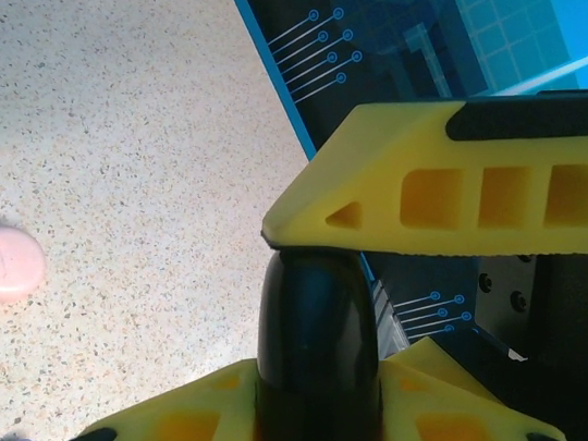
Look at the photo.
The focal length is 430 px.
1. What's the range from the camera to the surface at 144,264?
37.9 cm
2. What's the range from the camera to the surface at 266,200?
57.2 cm
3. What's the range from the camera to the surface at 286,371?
6.6 cm
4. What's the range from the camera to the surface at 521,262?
12.0 cm
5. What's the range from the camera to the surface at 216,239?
46.6 cm
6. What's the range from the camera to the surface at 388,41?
66.9 cm
